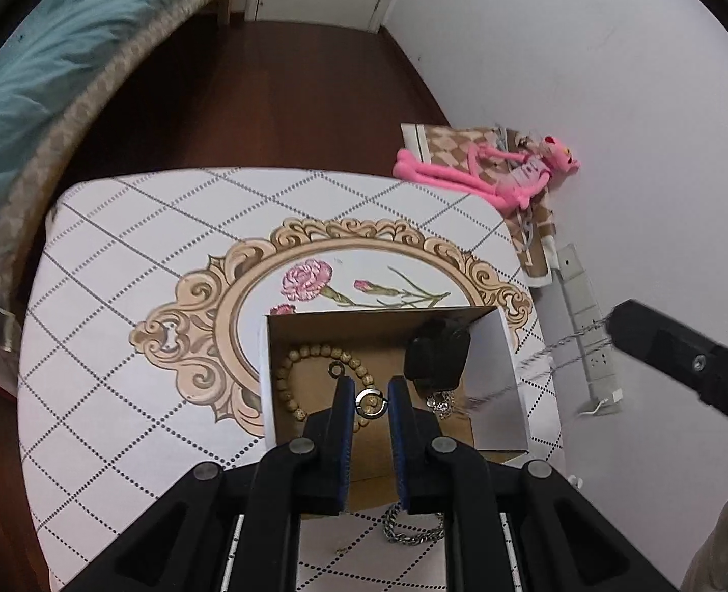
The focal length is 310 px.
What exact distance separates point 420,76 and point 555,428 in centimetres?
164.7

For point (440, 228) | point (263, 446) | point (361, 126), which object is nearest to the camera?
point (263, 446)

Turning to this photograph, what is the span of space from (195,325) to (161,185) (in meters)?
0.17

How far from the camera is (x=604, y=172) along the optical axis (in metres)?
0.54

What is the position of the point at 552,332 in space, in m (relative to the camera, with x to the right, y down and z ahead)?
(0.523, 0.100, 0.751)

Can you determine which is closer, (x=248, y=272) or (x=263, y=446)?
(x=263, y=446)

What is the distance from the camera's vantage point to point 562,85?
1.923 feet

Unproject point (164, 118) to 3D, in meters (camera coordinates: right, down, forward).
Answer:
(-0.751, -0.670, 0.855)

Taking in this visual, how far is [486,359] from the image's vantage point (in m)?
0.24

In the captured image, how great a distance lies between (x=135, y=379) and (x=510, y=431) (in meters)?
0.30

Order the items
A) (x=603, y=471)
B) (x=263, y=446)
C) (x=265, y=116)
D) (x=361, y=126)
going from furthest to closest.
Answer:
1. (x=361, y=126)
2. (x=265, y=116)
3. (x=603, y=471)
4. (x=263, y=446)

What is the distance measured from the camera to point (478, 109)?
0.95 meters

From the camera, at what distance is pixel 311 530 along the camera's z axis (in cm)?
18.9

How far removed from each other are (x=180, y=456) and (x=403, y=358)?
0.20 m

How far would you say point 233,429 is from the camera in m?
0.21

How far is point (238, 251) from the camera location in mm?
265

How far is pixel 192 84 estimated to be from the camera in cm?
96.9

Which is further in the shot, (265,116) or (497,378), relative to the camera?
(265,116)

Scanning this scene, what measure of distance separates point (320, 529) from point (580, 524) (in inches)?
8.33

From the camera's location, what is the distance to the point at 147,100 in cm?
86.9

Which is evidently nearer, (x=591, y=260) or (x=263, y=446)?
(x=263, y=446)

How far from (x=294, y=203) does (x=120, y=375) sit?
23.1cm

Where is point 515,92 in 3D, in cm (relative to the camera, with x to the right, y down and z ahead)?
(48.4, -65.7, 76.2)
